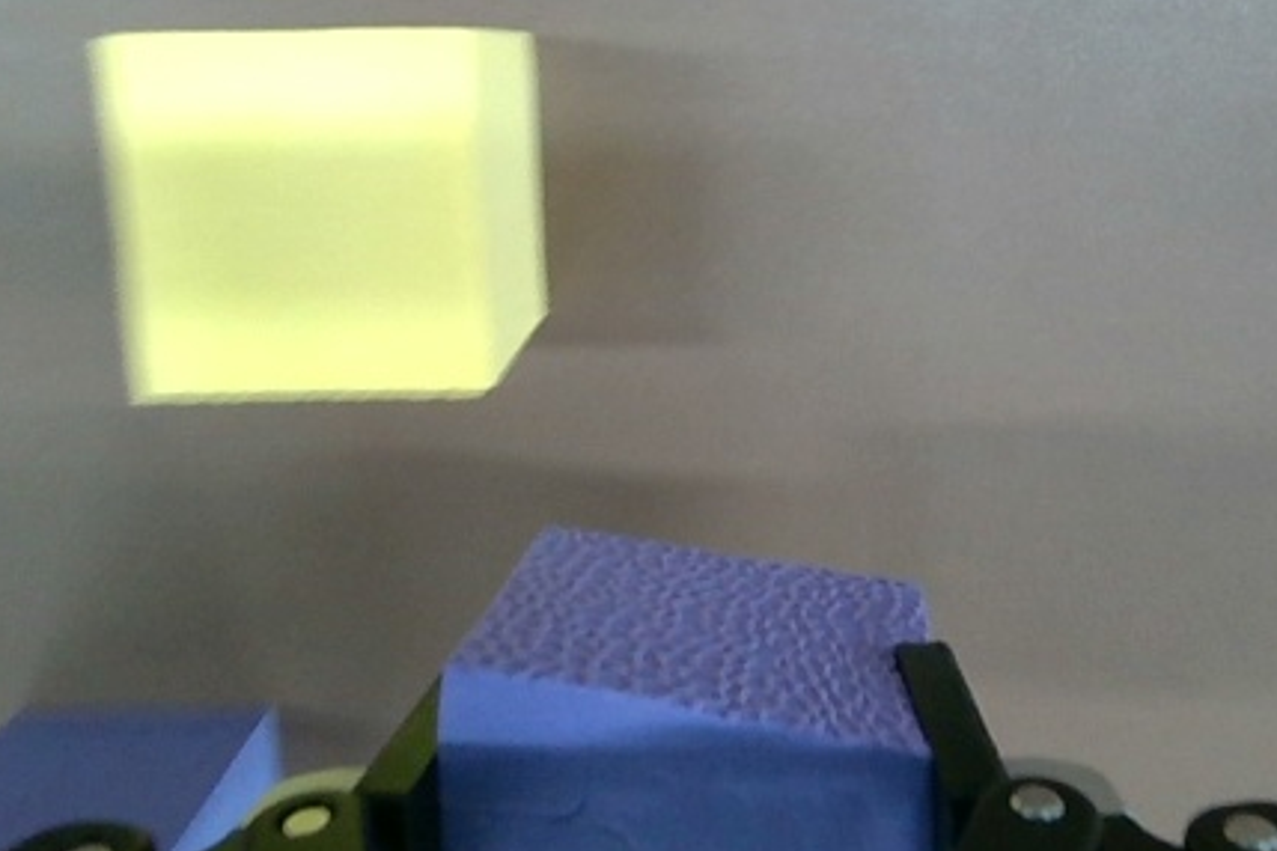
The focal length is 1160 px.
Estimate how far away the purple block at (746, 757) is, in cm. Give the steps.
Real span ~ 5.4 cm
Edge pixels: (445, 757), (927, 757)
Span in pixels = 927 - 445 = 482 px
Depth = focal length * real span / span in pixels = 1160 * 5.4 / 482 = 13.0 cm
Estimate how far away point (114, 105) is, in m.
0.188
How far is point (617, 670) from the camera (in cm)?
13.3
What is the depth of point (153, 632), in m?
0.268
